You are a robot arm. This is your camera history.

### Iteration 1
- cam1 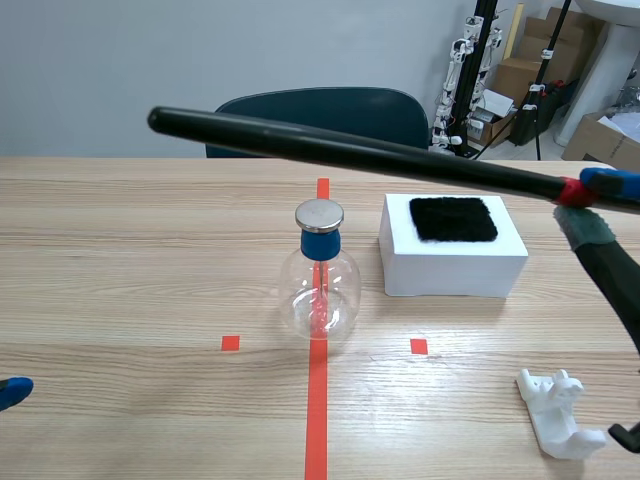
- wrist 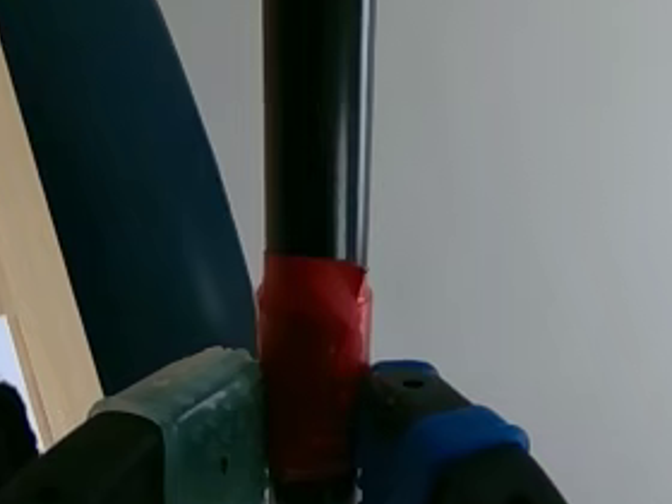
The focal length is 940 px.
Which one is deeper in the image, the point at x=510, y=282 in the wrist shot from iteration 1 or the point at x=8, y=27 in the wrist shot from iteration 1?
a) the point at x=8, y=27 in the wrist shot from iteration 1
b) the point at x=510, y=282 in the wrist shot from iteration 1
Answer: b
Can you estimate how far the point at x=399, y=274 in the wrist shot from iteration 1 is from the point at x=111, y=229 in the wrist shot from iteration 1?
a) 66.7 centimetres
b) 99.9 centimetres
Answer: b

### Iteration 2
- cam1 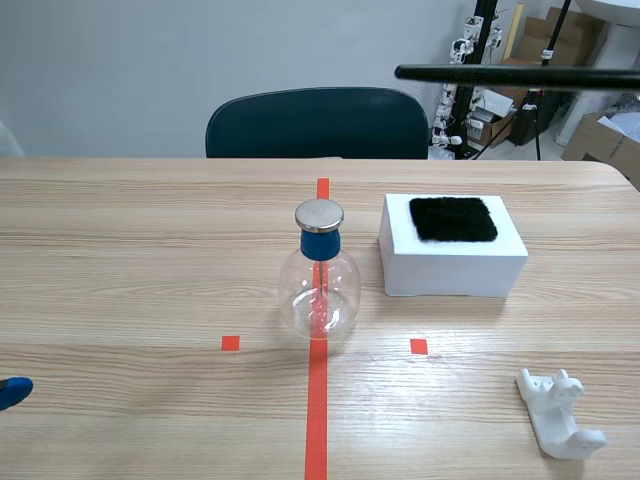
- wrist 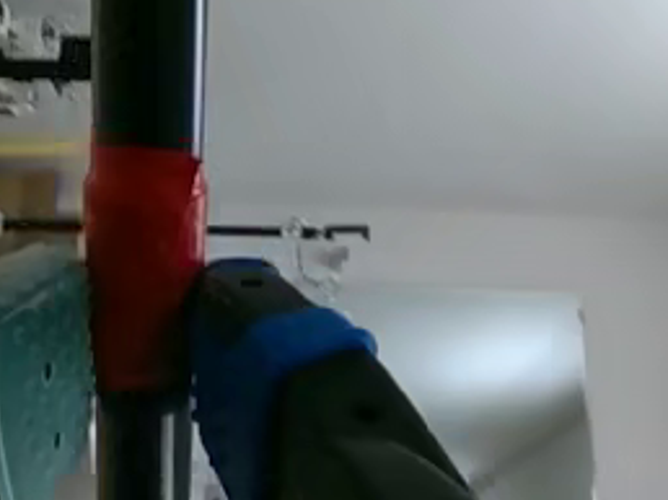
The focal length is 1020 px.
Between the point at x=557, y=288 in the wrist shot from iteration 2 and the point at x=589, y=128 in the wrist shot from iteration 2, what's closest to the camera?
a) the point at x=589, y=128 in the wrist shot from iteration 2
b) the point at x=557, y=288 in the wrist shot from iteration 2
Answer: a
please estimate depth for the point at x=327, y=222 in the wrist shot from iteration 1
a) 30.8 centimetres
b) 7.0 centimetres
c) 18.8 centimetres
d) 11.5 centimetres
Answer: d
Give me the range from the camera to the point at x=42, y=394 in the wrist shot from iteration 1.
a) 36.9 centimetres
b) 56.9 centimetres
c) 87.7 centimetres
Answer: b
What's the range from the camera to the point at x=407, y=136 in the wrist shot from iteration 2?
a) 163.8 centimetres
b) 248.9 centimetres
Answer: b
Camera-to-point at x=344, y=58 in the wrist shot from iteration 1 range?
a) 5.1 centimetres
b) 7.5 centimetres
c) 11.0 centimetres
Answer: c
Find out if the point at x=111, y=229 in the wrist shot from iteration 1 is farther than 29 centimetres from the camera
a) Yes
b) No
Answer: a
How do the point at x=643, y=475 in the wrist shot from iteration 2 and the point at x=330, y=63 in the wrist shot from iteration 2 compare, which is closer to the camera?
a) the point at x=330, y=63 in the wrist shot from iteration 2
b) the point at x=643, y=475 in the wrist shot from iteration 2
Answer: a
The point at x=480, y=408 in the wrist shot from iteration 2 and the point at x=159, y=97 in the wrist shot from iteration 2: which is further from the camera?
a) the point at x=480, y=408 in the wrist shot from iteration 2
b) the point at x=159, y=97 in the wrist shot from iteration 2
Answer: a
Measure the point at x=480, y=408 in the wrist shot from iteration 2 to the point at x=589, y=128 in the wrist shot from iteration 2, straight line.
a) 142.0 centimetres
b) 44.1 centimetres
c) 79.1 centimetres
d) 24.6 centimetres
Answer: c
